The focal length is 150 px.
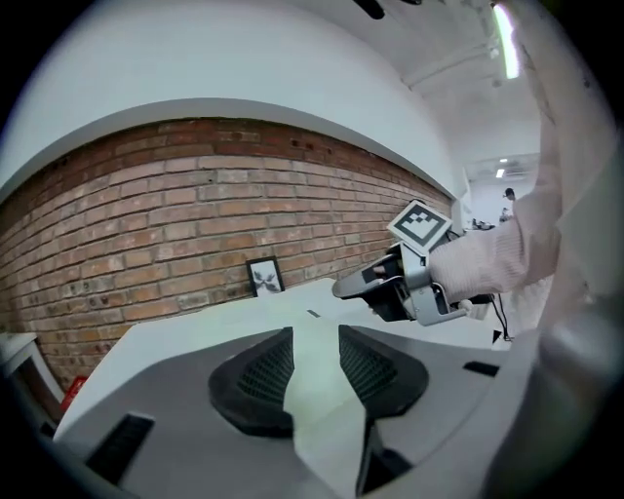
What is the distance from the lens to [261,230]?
522 millimetres

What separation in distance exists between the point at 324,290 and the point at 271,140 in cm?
64.1

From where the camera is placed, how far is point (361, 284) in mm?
198

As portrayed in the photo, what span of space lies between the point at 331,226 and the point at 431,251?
1.796ft

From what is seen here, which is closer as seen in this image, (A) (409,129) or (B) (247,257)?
(B) (247,257)

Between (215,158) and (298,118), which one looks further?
(298,118)

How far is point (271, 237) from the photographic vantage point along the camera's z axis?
542 millimetres

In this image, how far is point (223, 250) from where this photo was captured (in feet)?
1.488

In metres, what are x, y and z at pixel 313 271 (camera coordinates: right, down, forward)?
(-0.009, 0.088, 0.643)

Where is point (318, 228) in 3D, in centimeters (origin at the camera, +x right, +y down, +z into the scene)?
(1.3, -10.2, 64.9)

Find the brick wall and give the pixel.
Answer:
(146,214)

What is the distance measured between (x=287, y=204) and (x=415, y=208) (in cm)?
48.4

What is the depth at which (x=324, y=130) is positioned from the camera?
1.800ft

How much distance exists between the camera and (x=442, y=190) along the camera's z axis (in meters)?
1.587

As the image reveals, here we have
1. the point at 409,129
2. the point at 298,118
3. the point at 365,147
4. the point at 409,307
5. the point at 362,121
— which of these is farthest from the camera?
the point at 409,129

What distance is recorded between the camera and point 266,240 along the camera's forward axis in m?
0.531

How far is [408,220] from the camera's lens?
0.175 meters

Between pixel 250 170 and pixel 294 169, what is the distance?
0.188 metres
